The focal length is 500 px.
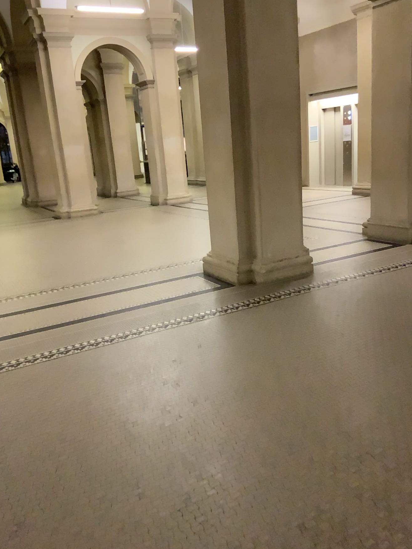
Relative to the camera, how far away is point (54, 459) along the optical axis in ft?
8.39

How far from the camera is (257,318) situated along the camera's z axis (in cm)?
436

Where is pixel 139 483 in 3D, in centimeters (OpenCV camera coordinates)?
(-31, 97, 233)

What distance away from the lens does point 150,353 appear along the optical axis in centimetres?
379

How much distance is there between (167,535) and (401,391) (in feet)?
5.38

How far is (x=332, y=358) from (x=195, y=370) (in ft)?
3.09

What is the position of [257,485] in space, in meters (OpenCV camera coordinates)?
(0.23, 0.95, 2.25)

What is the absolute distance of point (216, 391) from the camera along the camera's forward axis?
10.3ft

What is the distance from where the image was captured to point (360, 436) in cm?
256

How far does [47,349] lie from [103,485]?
1.91 meters

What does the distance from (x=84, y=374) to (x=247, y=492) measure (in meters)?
1.67

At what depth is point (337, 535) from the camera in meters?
1.94

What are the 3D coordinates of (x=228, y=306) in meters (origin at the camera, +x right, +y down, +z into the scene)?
(0.21, 0.31, 4.74)

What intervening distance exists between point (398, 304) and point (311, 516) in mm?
2694

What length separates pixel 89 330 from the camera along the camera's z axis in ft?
14.4

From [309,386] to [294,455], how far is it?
2.31ft

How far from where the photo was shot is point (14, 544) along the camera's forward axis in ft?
6.63

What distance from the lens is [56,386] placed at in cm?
336
